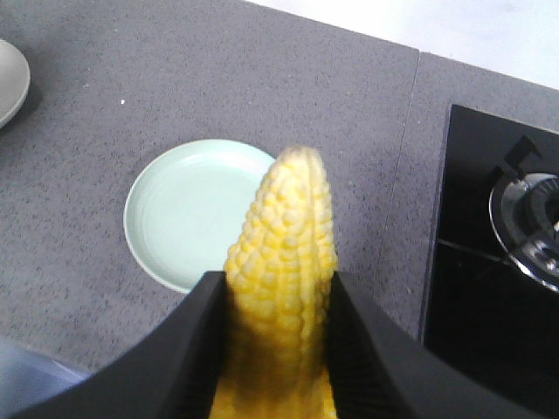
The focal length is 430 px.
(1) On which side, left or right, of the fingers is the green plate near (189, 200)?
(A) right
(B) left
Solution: B
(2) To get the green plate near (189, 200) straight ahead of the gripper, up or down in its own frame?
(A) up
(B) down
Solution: B
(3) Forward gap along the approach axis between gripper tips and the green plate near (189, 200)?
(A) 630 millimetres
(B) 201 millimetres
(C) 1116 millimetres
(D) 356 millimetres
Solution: D
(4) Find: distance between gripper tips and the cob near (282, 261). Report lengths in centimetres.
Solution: 2.2 centimetres.
